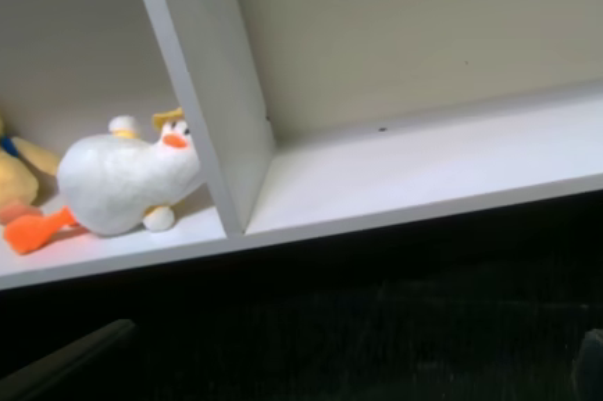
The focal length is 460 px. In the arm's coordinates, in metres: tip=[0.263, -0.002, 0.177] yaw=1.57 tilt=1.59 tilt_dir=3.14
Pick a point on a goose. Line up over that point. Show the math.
Goose: at (127, 182)
Where the gripper would land: below the picture
Offset right in the picture ≈ -0.178 m
Offset up in the picture ≈ 0.210 m
Picture right, in the arm's axes = (cos(yaw), sin(yaw)) = (cos(1.57), sin(1.57)) = (0.001, 1.000)
Picture up, in the arm's axes = (-sin(yaw), cos(yaw)) = (-1.000, 0.001)
Move = offset right × picture right + offset up × picture up = -0.178 × (0.001, 1.000) + 0.210 × (-1.000, 0.001) = (-0.210, -0.178) m
Target = tip + move = (0.263, -0.002) + (-0.210, -0.178) = (0.053, -0.180) m
Distance to move = √((-0.210)² + (-0.178)²) = 0.275 m
Already lined up (within 0.02 m)? 0.275 ≥ 0.02, so no
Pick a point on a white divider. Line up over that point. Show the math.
White divider: at (203, 78)
Where the gripper would land: below the picture
Offset right in the picture ≈ -0.102 m
Offset up in the picture ≈ 0.218 m
Picture right, in the arm's axes = (cos(yaw), sin(yaw)) = (cos(1.57), sin(1.57)) = (0.001, 1.000)
Picture up, in the arm's axes = (-sin(yaw), cos(yaw)) = (-1.000, 0.001)
Move = offset right × picture right + offset up × picture up = -0.102 × (0.001, 1.000) + 0.218 × (-1.000, 0.001) = (-0.218, -0.102) m
Target = tip + move = (0.263, -0.002) + (-0.218, -0.102) = (0.045, -0.104) m
Distance to move = √((-0.218)² + (-0.102)²) = 0.241 m
Already lined up (within 0.02 m)? 0.241 ≥ 0.02, so no
